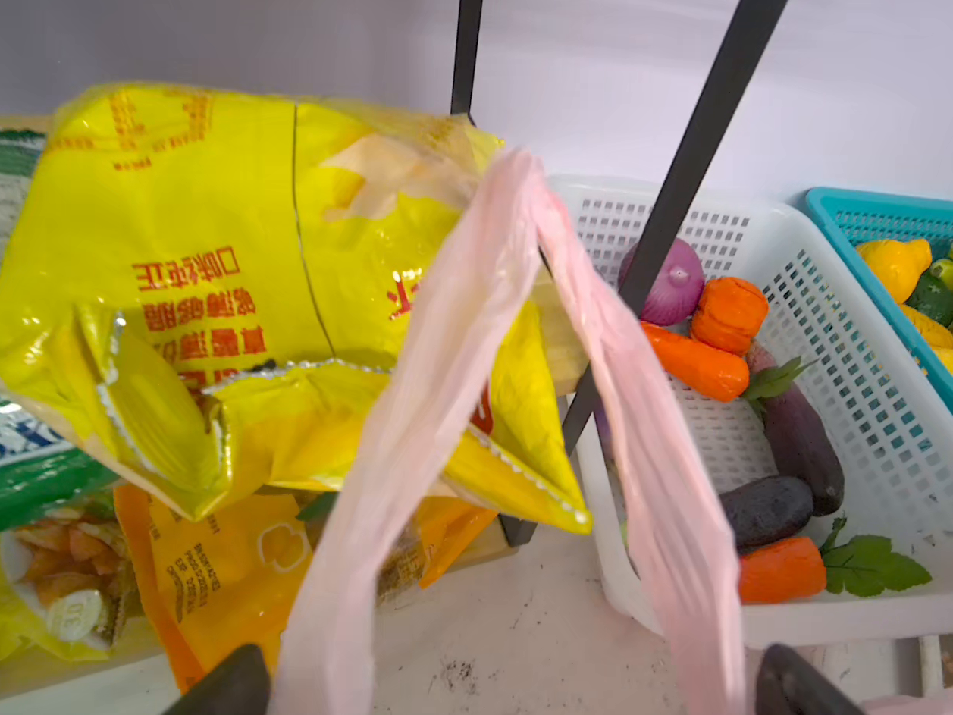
I need to center on the purple onion at column 675, row 292. Shift left or right?
(1) right (2) left
(1)

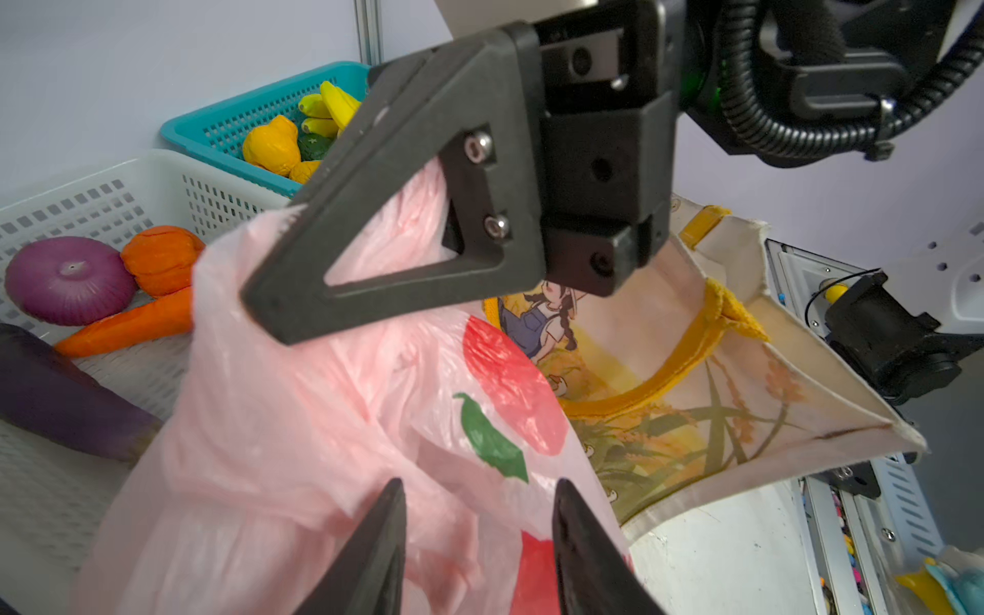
I need to center on the purple onion at column 90, row 293. Shift left or right?
(1) left (2) right
(1)

